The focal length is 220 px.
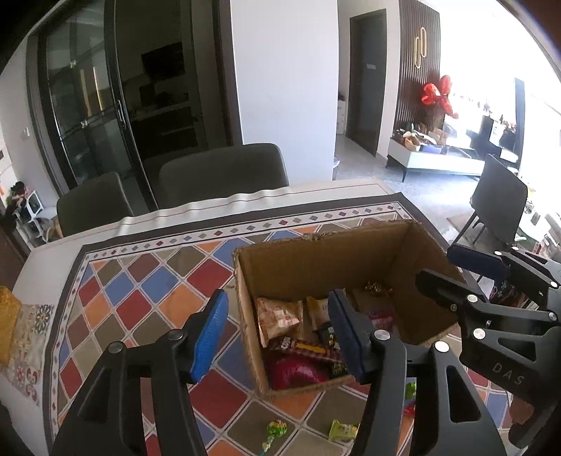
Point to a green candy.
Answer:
(342, 429)

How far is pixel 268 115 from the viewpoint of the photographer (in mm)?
1098

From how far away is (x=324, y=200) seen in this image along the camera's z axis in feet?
1.77

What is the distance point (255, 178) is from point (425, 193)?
2.12m

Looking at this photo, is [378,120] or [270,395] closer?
[270,395]

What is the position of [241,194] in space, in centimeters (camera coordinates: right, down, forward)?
(-9.8, -11.8, 56.9)

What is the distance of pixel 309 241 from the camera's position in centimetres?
22.8

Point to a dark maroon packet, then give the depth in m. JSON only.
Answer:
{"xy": [294, 371], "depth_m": 0.229}

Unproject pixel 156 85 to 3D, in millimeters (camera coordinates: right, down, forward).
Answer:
(-1790, -2263, 2202)

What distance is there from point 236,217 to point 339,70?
3.59 metres

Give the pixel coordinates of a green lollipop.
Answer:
(277,429)

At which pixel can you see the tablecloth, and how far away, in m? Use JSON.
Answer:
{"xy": [140, 298], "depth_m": 0.340}

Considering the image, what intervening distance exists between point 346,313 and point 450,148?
10.391 feet

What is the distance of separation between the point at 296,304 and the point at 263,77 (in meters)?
1.16

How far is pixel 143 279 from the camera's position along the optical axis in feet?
1.23

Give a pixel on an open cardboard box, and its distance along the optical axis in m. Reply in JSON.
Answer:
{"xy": [333, 259], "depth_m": 0.257}

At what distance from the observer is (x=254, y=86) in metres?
0.96

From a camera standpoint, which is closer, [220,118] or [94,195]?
[94,195]

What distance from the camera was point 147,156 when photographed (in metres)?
2.69

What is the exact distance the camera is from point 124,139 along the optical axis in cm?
103.2

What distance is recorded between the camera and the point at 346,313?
0.298 feet

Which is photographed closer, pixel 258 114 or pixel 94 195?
pixel 94 195
